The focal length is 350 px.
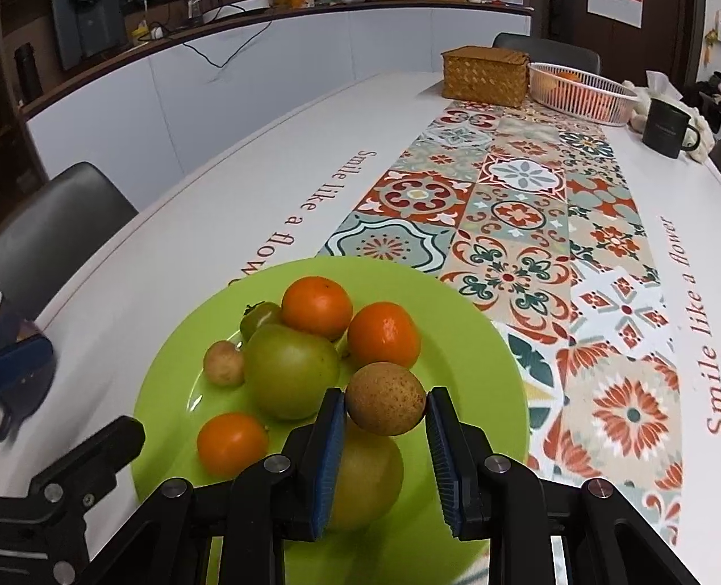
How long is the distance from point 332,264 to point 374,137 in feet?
0.967

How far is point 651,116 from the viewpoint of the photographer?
408 mm

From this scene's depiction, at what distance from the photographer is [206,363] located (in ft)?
0.608

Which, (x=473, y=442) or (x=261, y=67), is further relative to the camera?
(x=261, y=67)

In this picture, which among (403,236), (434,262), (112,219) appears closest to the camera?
(434,262)

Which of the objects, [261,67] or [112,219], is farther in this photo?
[261,67]

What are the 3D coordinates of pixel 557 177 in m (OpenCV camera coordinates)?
(0.223, -0.135, 0.342)

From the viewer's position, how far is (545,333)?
0.203m

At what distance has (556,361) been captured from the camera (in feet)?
0.614

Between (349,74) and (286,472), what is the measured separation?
1.871 metres

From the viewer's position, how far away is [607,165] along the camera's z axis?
1.223 feet

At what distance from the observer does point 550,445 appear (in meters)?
0.152

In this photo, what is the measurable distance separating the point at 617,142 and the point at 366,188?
18.28 inches

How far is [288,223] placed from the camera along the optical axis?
1.050 ft

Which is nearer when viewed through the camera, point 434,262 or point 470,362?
point 470,362

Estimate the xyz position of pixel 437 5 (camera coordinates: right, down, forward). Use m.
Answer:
(0.329, -1.360, 1.211)

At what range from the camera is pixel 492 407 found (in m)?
0.156

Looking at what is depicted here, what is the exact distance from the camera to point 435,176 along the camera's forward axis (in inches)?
14.10

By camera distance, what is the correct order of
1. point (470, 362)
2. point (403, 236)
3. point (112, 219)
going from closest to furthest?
point (470, 362)
point (403, 236)
point (112, 219)

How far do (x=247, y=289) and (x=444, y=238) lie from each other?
0.160 m

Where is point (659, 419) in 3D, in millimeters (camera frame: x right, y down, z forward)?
(181, 76, 144)

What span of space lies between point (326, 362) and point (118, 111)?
952 mm

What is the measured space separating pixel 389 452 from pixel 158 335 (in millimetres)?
206
